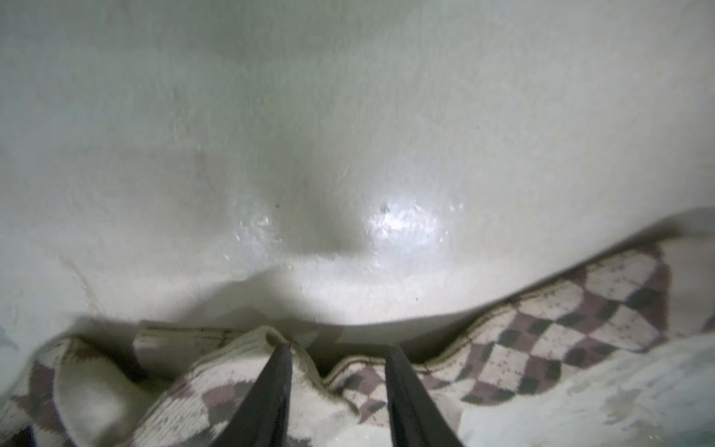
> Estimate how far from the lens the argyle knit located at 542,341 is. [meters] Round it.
About 0.14 meters
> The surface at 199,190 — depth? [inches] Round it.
About 3 inches
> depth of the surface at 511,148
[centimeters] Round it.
About 9 centimeters
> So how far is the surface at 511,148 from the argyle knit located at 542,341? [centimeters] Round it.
About 11 centimeters
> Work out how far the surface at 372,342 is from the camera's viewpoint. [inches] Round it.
About 5 inches
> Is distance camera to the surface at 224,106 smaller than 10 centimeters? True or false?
True
